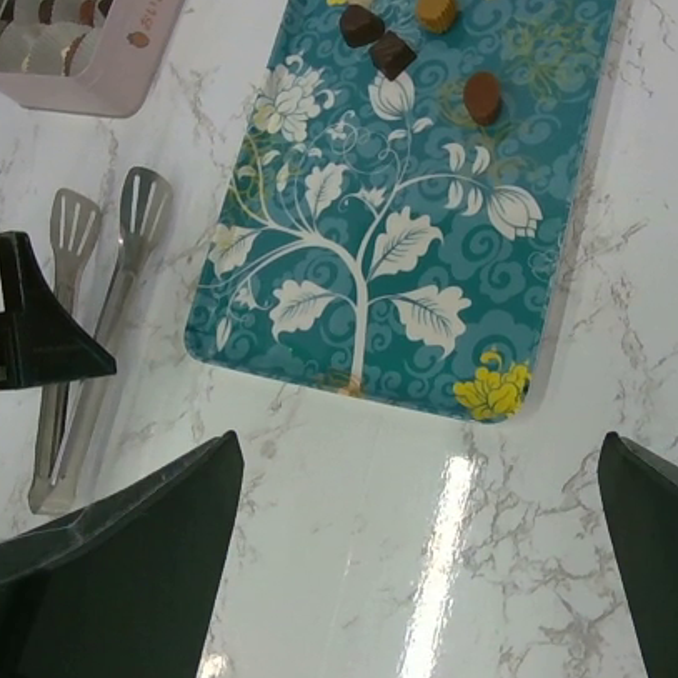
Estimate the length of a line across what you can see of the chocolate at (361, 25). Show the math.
True span ≈ 3.2 cm
Opposite edges: (351, 5), (369, 42)
Apparent span = √((369 − 351)² + (42 − 5)²) = 41 px
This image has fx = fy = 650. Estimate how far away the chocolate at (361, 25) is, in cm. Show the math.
Depth = focal length × true span / apparent span = 650 × 3.2 / 41 = 50.7 cm
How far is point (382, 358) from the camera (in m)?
0.432
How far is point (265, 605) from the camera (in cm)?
42.7
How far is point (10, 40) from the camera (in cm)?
63.6
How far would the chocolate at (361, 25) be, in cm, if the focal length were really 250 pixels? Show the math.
Depth = focal length × true span / apparent span = 250 × 3.2 / 41 = 19.5 cm
